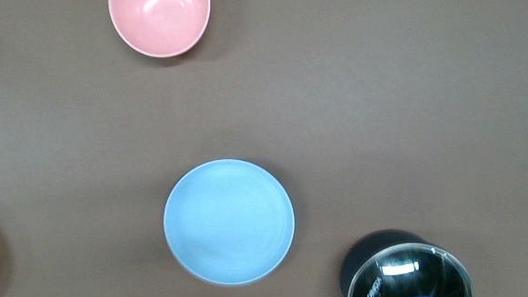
For my lab report, what is the width of the light blue plate near (229, 211)?
19.8 cm
Tell me the distance between the camera and the light blue plate near (229, 211).
55.9 cm
